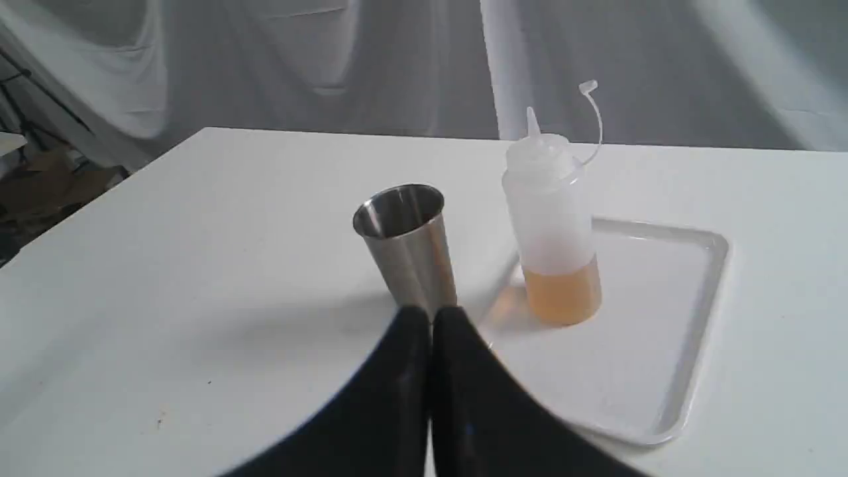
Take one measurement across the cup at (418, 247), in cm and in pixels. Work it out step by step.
Actual size ≈ 7.2 cm
Endpoints: (380, 270), (445, 232)
Size in the image = √((445 − 380)² + (270 − 232)²) = 75 px
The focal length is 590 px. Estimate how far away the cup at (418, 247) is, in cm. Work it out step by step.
Distance = focal length × actual size ÷ size in the image = 590 × 7.2 ÷ 75 = 56.6 cm
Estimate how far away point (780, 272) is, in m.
0.573
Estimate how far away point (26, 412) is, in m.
0.620
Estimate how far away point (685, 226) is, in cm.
66.4
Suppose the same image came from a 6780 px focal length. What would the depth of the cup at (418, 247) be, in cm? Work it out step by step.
Distance = focal length × actual size ÷ size in the image = 6780 × 7.2 ÷ 75 = 650.9 cm
